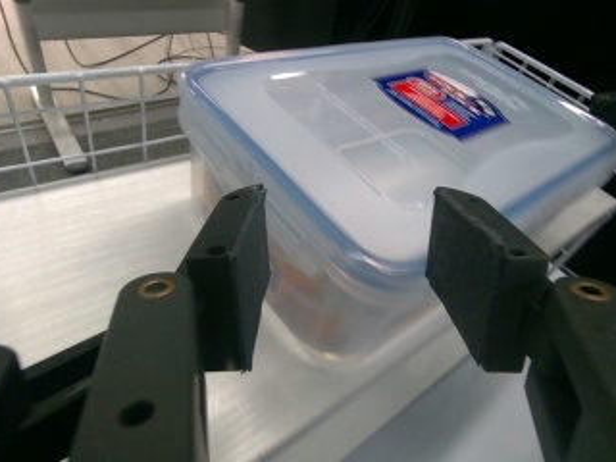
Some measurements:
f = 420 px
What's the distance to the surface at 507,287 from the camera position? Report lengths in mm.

Looks like 72 mm.

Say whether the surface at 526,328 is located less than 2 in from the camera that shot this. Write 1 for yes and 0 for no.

0

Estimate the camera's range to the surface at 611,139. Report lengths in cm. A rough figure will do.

It's roughly 22 cm from the lens.

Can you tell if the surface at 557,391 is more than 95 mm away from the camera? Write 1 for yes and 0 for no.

0

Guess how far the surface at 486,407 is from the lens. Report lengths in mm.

Its depth is about 383 mm.

